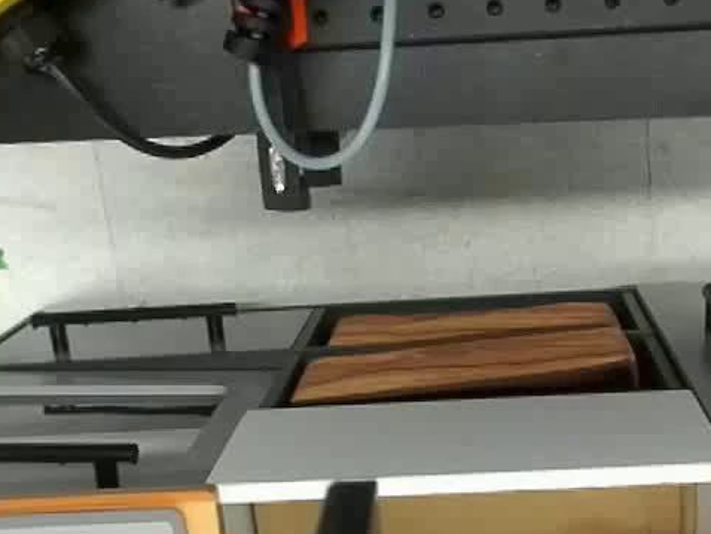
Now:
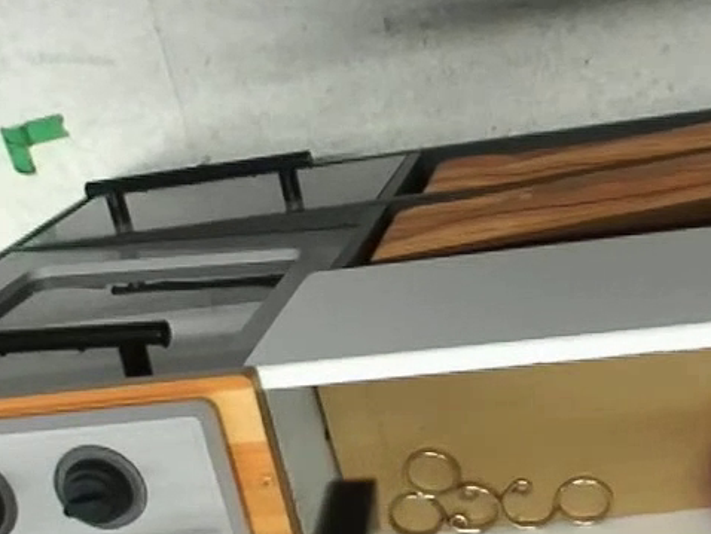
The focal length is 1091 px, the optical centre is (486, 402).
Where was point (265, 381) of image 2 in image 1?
[223, 496]
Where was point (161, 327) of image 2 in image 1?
[131, 448]
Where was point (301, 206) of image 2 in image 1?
[223, 348]
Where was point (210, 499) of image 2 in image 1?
out of view
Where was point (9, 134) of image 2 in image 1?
out of view
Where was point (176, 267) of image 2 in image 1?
[116, 394]
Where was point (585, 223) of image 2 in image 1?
[467, 383]
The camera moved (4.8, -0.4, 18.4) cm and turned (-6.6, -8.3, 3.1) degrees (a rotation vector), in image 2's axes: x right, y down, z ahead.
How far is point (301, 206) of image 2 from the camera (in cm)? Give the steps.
Same point in image 1: (223, 348)
Lens distortion: small
Corrected for the turn = (223, 348) rotated by (6.6, 8.3, -3.1) degrees = (378, 233)
Disparity in x = 378 - 301 = 77 px
Pixels from centre = 378 - 486 = -108 px
Depth = (focal length * move right - pixels from centre * move ahead) / disparity = (1091 * 4.8 - (-108) * 18.4) / 77 = (5236.8 - (-1987.2)) / 77 = 7224 / 77 = 93.8 cm
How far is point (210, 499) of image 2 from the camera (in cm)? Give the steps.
Same point in image 1: out of view, so can't triangulate
Depth: about 59.3 cm
